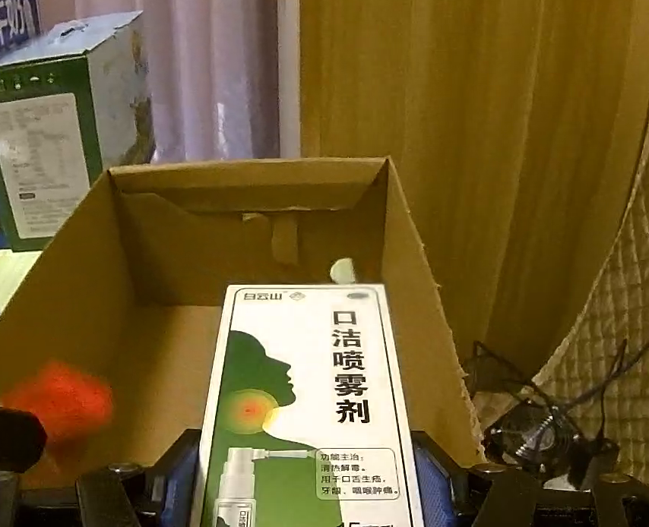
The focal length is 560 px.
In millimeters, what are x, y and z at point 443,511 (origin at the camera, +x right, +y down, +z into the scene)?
(24, 48, 102)

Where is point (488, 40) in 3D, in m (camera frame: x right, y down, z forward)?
(0.203, -0.278, 0.650)

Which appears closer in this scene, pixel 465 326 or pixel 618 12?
pixel 618 12

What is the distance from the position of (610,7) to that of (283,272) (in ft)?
1.870

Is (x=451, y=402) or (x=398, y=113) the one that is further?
(x=398, y=113)

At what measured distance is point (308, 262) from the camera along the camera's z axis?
1.458 feet

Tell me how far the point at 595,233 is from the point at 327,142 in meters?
0.444

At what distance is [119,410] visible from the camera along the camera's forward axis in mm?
365

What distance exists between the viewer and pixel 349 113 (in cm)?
68.7

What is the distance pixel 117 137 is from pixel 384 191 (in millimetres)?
306

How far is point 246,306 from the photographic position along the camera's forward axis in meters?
0.173

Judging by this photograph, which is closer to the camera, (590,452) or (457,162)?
(590,452)

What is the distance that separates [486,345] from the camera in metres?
0.903

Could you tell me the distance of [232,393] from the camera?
14.3 centimetres

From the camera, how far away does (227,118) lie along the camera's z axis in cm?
147.5

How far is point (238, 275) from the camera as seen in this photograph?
449mm

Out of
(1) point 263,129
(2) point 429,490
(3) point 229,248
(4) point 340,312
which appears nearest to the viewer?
(2) point 429,490

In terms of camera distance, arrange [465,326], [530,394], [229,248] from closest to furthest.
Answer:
[229,248]
[530,394]
[465,326]

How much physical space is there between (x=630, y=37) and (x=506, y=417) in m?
0.559

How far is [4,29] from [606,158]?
79.8 centimetres

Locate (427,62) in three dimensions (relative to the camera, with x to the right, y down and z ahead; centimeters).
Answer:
(12.6, -24.6, 65.9)

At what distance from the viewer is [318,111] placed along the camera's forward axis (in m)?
0.683

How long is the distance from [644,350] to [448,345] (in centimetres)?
52.2
